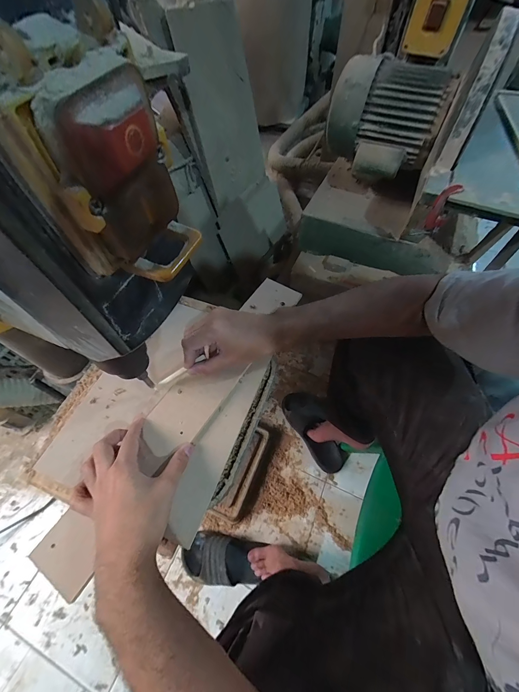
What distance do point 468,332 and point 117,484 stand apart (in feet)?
1.321

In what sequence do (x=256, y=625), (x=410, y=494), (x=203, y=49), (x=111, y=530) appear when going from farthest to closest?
1. (x=203, y=49)
2. (x=410, y=494)
3. (x=256, y=625)
4. (x=111, y=530)

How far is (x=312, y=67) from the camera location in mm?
1765

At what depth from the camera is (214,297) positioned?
41.12 inches

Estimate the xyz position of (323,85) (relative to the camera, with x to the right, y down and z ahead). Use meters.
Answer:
(0.436, -1.782, 1.929)

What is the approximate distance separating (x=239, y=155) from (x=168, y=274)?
111.2 cm

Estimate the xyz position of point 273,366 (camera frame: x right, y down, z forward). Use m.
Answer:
(0.021, 0.030, 0.429)

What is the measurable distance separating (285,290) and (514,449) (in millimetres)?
334

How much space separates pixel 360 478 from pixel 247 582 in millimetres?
393

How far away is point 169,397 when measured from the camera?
370 mm

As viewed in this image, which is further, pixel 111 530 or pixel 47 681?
pixel 47 681

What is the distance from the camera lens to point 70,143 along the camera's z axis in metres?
0.067

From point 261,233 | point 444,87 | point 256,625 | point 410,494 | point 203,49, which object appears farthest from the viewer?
point 261,233

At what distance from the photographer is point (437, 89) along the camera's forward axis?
543 mm

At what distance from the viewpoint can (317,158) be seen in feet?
5.748

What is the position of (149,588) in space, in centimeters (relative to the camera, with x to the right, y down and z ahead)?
(-8.8, 19.4, 22.5)

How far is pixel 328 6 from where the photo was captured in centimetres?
158.5

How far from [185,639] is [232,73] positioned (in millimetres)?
1220

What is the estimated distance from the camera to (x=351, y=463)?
0.839m

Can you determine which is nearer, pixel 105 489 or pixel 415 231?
pixel 105 489

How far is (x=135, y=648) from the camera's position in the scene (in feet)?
0.669

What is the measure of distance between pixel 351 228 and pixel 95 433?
2.231 ft

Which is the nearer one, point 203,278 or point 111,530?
point 111,530
